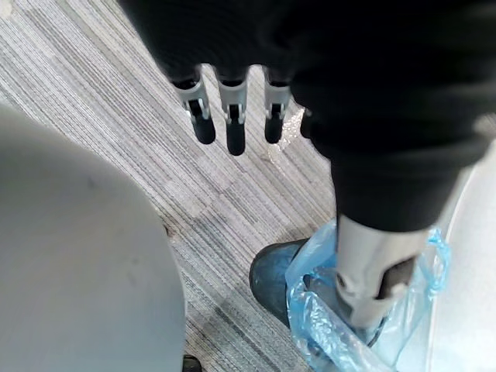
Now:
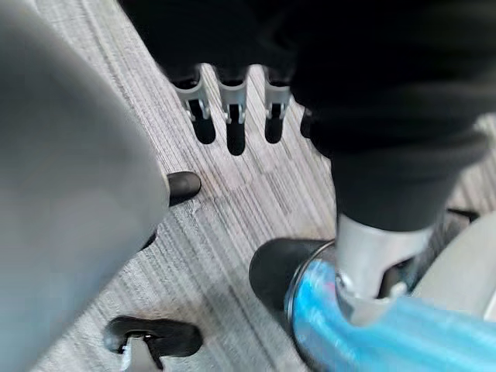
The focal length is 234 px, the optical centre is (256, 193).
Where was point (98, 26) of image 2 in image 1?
[24, 99]
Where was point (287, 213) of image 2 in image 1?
[254, 223]
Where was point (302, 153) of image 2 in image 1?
[255, 163]
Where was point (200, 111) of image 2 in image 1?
on the gripper
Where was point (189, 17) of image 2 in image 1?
on the gripper
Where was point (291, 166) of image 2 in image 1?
[248, 178]
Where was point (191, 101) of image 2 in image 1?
on the gripper
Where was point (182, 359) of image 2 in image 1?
out of view
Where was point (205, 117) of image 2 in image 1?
on the gripper
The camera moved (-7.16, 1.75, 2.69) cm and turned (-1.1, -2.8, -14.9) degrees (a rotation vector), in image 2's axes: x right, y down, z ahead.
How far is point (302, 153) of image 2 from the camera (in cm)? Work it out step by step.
Match in image 1: (255, 163)
Lens distortion: small
Corrected for the turn = (255, 163) rotated by (1.1, 2.8, 14.9) degrees = (275, 161)
Disparity in x = 275 - 302 = -27 px
Pixels from centre = 275 - 256 = 19 px
Depth = (focal length * move right - pixels from centre * move ahead) / disparity = (234 * (-7.16) - 19 * 2.69) / (-27) = (-1675.44 - 51.11) / (-27) = -1726.55 / (-27) = 63.9 cm
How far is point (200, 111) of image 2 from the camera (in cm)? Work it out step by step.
Match in image 1: it moves with the camera, so can't triangulate
Depth by eye ≈ 14.2 cm
